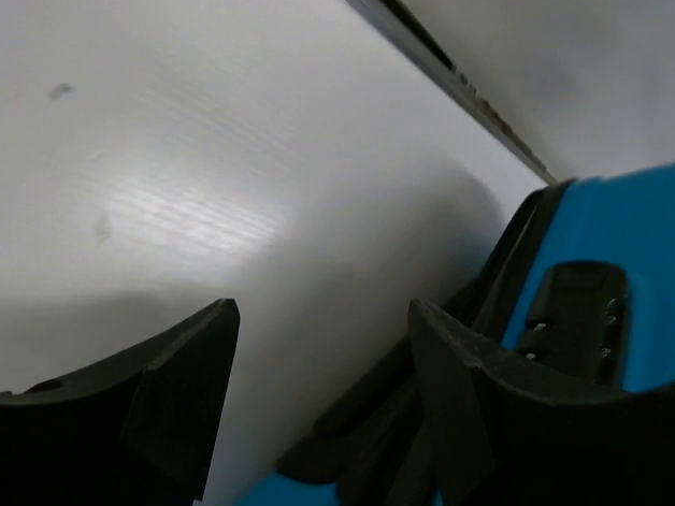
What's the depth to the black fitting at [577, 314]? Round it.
18 centimetres
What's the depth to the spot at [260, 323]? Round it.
21 centimetres
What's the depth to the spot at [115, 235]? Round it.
16 centimetres
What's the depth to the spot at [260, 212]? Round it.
20 centimetres
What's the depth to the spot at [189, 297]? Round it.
18 centimetres
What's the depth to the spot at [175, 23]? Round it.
17 centimetres
